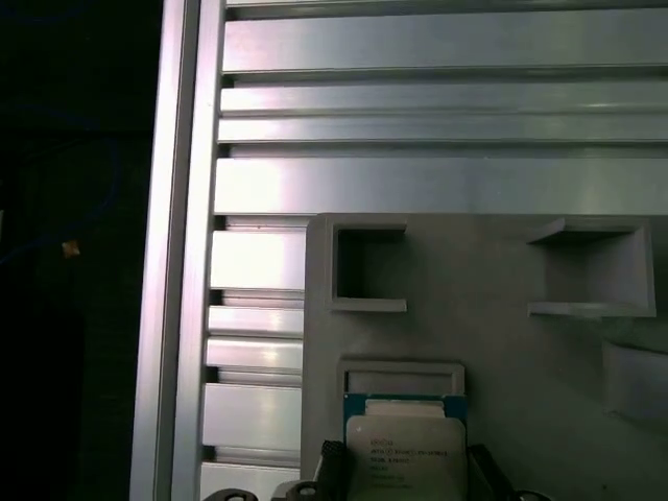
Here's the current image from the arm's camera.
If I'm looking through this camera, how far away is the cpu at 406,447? Around 4.9 inches.
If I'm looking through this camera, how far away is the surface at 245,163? Around 8.7 inches.
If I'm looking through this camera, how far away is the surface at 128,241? Around 40.5 inches.
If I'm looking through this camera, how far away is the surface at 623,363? Around 7.0 inches.
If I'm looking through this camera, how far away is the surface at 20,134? Around 42.6 inches.
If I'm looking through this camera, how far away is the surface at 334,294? Around 6.5 inches.
